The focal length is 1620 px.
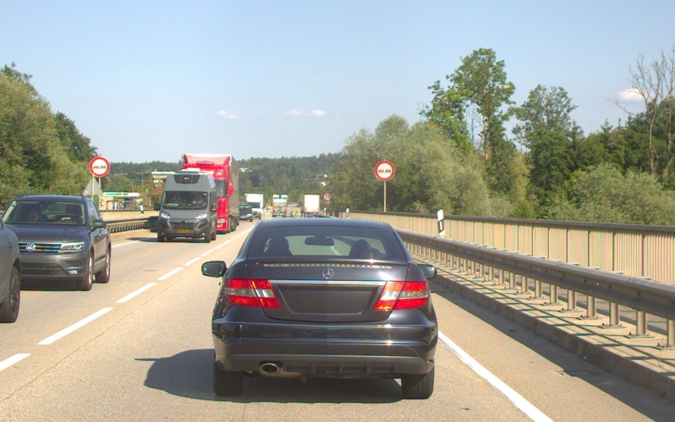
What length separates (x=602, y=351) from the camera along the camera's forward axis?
15.9 m

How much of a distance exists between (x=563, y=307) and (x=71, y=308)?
283 inches

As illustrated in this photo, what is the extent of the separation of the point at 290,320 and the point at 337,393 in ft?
1.95

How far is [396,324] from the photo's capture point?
37.0ft

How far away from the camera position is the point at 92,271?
27.1 meters

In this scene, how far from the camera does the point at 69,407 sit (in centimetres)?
1220

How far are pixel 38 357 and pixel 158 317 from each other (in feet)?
20.0

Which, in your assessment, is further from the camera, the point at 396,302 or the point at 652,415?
the point at 652,415

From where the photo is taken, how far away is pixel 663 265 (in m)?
20.9

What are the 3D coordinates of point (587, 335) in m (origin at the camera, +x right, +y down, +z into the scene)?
(2.76, 1.37, 17.95)

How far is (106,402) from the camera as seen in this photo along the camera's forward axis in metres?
12.5

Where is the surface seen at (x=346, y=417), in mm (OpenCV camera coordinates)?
(65, 1502, 11828)

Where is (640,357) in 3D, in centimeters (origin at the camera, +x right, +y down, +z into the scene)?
(283, 136, 1521)

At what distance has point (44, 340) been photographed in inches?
717

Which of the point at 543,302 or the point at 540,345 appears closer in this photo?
the point at 540,345

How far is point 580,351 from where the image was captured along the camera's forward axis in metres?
16.9

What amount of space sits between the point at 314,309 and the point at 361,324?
1.10 ft

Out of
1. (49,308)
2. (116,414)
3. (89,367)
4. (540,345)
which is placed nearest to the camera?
(116,414)

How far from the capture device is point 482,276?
1265 inches

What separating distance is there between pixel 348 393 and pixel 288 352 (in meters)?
0.52

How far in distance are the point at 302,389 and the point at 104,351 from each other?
6211 mm

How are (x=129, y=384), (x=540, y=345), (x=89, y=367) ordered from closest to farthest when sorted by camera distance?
1. (x=129, y=384)
2. (x=89, y=367)
3. (x=540, y=345)

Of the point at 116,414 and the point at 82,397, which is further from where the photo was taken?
the point at 82,397
